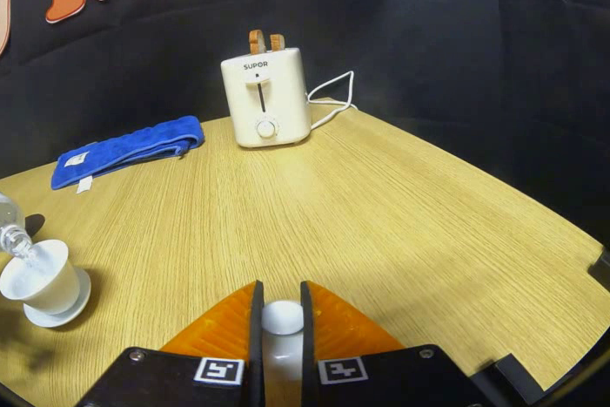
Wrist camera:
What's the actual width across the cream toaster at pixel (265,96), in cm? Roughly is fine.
13
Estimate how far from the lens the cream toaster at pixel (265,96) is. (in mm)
420
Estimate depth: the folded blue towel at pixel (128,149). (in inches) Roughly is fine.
20
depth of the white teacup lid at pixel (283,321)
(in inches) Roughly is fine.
4
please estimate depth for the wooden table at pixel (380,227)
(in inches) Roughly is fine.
9
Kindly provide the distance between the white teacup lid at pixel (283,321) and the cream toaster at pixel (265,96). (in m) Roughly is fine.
0.37
